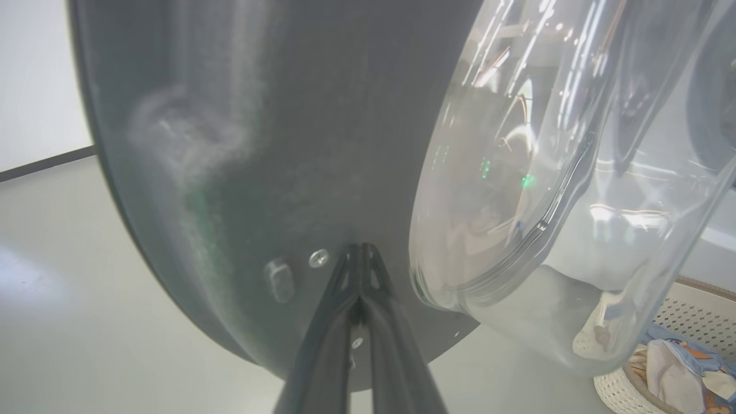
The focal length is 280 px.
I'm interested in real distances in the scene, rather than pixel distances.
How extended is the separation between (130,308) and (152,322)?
8.7 cm

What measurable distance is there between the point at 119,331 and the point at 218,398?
12.10 inches

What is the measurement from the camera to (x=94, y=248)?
807mm

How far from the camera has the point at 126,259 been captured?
76.4 cm

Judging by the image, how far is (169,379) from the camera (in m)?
0.538

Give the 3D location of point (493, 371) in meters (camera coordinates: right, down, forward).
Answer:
(0.235, 0.290, 0.530)

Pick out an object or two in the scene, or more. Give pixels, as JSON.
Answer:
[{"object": "glass bowl", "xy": [546, 202]}, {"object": "small screw", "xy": [318, 258]}]

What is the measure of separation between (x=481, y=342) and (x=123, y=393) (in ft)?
2.331

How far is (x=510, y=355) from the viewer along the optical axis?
546 millimetres

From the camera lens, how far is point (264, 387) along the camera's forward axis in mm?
516

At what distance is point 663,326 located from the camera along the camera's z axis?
50.1 cm

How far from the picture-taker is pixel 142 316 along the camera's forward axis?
0.634 metres

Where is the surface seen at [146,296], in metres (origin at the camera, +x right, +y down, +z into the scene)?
(-0.547, 0.188, 0.673)

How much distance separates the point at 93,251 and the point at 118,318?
320 millimetres

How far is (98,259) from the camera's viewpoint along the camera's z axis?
77.8 centimetres
